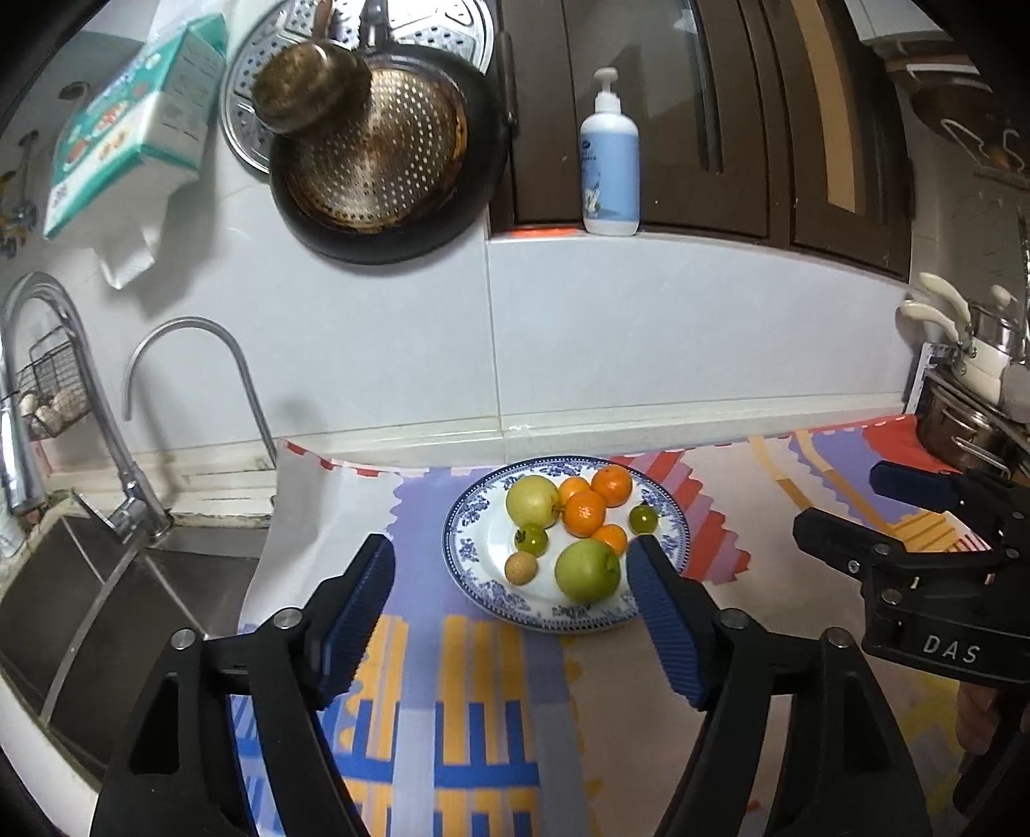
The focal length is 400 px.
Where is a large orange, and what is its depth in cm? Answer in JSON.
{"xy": [584, 512], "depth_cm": 32.4}
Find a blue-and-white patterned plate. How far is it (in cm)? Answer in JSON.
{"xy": [477, 530], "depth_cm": 35.2}
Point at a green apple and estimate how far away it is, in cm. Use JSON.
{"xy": [588, 568], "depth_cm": 26.0}
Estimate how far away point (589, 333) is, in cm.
38.9
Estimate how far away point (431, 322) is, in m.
0.374
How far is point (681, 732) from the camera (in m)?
0.178
